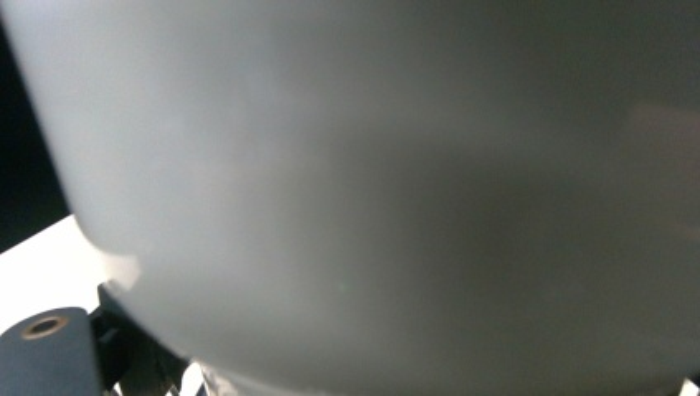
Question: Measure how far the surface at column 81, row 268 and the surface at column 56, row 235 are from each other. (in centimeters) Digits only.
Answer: 7.7

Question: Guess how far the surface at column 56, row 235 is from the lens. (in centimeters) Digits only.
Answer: 38.4

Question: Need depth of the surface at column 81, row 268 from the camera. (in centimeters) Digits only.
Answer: 34.2

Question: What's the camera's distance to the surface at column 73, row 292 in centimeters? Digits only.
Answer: 31.6

